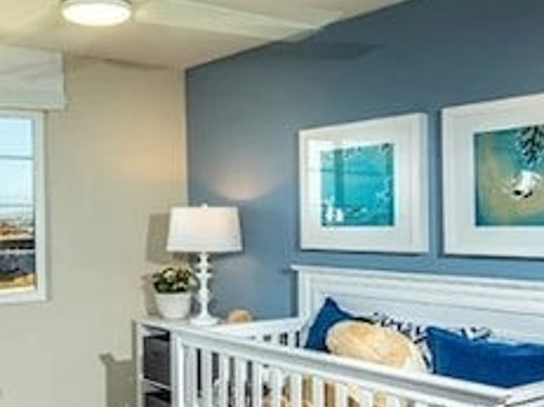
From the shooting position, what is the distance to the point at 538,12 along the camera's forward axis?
319 centimetres

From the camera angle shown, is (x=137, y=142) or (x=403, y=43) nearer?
(x=403, y=43)

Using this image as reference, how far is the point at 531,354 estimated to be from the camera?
9.16ft

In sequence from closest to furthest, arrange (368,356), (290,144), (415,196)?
1. (368,356)
2. (415,196)
3. (290,144)

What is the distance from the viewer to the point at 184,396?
11.2ft

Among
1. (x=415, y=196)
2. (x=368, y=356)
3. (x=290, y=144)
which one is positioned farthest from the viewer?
(x=290, y=144)

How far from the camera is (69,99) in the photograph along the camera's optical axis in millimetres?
4376

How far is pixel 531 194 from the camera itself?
3.16m

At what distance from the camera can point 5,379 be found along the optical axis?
13.3 ft

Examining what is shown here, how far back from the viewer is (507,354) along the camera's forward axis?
9.29ft

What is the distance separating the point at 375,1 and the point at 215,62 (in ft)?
4.30

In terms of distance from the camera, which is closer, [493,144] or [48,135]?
[493,144]

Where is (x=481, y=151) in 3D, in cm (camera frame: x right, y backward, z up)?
(82, -333, 20)

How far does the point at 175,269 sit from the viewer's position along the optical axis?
4.47 meters

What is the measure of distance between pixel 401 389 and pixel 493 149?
1.22m

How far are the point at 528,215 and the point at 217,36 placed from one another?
1.80 meters

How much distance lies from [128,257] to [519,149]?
7.67 feet

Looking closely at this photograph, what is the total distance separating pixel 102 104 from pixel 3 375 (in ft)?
5.44

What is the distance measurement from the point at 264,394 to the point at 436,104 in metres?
1.44

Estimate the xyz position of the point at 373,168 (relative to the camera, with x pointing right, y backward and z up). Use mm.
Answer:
(452, -3757, 155)

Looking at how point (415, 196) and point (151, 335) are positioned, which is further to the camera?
point (151, 335)

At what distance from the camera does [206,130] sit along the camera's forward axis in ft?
15.6

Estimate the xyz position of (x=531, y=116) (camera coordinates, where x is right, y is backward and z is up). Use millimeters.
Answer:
(950, -3154, 315)
